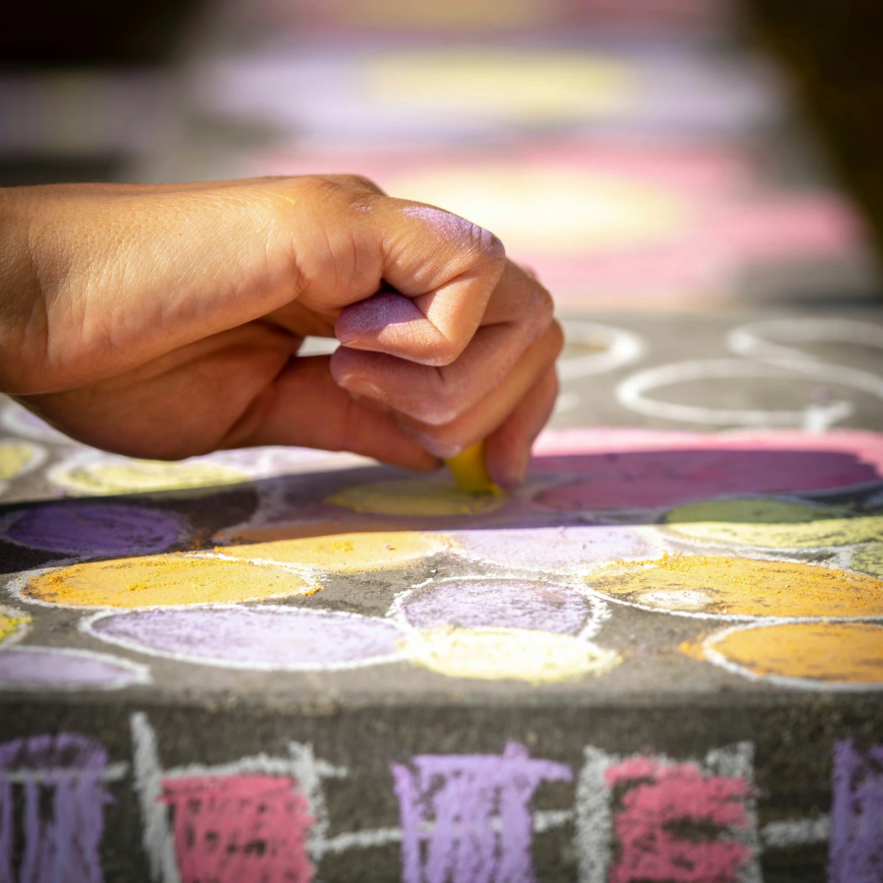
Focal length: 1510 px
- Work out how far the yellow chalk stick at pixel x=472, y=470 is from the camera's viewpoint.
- 0.306 meters
